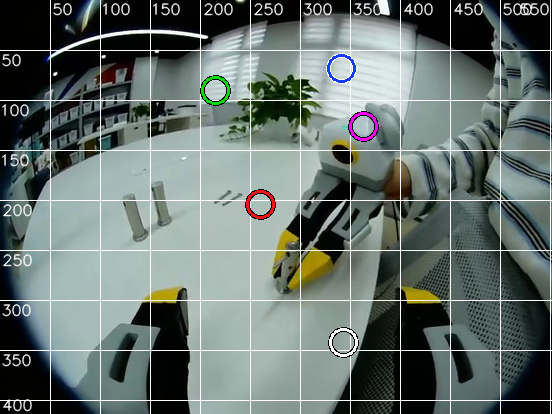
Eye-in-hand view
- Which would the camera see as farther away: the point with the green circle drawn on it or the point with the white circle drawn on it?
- The point with the green circle drawn on it
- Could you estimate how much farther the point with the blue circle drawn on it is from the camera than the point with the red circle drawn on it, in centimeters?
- 148.4 centimetres
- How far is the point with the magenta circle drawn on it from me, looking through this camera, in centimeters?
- 13.8 centimetres
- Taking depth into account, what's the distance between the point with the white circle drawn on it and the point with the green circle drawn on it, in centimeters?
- 418.4 centimetres
